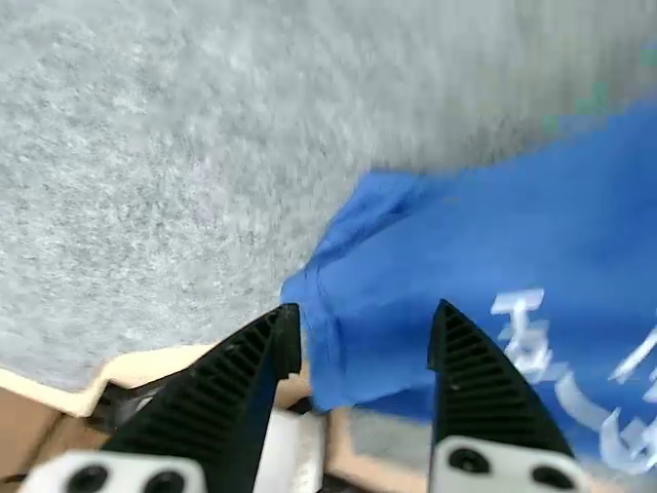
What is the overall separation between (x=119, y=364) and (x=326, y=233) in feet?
0.47

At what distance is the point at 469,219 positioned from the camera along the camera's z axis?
0.17 metres

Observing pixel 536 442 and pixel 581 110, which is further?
pixel 581 110

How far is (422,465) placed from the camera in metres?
0.28

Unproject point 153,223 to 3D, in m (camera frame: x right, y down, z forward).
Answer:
(-0.070, -0.007, 0.200)

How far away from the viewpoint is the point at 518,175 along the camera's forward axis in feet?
0.55

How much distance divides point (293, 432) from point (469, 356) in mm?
142

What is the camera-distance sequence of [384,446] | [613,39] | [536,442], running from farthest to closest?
[384,446] → [613,39] → [536,442]

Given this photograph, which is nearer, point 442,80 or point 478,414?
point 478,414

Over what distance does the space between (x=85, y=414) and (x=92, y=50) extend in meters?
0.21

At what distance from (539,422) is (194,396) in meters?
0.07

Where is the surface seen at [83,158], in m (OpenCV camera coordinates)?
(-0.092, -0.032, 0.185)

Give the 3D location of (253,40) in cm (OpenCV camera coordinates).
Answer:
(-2.2, -6.8, 15.9)

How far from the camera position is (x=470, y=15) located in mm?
153

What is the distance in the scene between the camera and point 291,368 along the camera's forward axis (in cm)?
12.5

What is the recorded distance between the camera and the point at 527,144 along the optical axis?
6.91 inches

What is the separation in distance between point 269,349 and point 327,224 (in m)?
0.09

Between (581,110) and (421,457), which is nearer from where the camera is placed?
(581,110)

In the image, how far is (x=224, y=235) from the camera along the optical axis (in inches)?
7.88

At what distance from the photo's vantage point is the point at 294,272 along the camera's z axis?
210 mm

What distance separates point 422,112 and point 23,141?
15.4 centimetres

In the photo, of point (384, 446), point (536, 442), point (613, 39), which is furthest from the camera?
point (384, 446)

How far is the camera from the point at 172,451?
0.264ft
